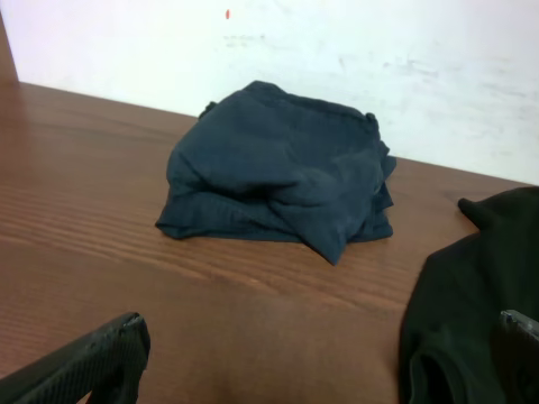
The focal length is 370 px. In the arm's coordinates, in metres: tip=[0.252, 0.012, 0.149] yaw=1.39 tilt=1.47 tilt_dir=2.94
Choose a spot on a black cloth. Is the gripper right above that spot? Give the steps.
Black cloth: pixel (282, 164)
Spot straight below the gripper: below the picture
Error right in the picture ~ -0.022 m
Error up in the picture ~ 0.250 m
Picture right, in the arm's axes = (cos(yaw), sin(yaw)) = (cos(1.39), sin(1.39)) = (0.180, 0.984)
Picture up, in the arm's axes = (-sin(yaw), cos(yaw)) = (-0.984, 0.180)
Move = error right * picture right + error up * picture up = -0.022 * (0.180, 0.984) + 0.250 * (-0.984, 0.180) = (-0.250, 0.023) m
New position = tip + move = (0.252, 0.012) + (-0.250, 0.023) = (0.002, 0.035) m
Distance to move = sqrt((-0.250)**2 + 0.023**2) = 0.251 m
Lined up (within 0.02 m)? 0.251 >= 0.02, so no
